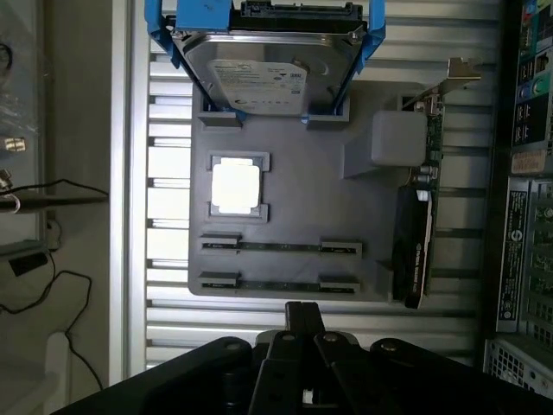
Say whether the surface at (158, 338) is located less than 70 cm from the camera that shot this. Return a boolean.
true
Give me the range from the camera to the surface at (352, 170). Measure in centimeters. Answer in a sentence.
The range from the camera to the surface at (352, 170) is 27.3 cm.
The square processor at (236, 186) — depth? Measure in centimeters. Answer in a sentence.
Seen from the camera, the square processor at (236, 186) lies at a depth of 30.5 cm.
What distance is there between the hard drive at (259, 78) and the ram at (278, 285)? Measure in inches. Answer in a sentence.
The real-world distance between the hard drive at (259, 78) and the ram at (278, 285) is approximately 7.4 in.
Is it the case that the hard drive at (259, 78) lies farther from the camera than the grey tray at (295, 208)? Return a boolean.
false
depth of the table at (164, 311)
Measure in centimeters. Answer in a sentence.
The table at (164, 311) appears at a camera distance of 33.5 cm.
